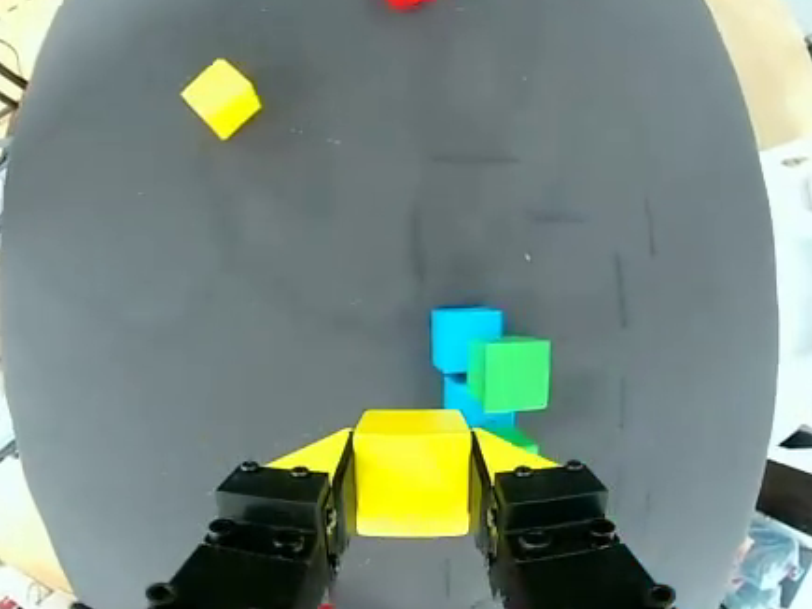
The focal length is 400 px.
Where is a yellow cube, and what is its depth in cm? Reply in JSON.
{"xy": [221, 94], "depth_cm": 17.0}
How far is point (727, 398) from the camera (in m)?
0.24
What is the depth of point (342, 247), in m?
0.21
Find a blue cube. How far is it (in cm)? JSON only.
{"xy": [458, 327], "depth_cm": 18.4}
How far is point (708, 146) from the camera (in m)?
0.24
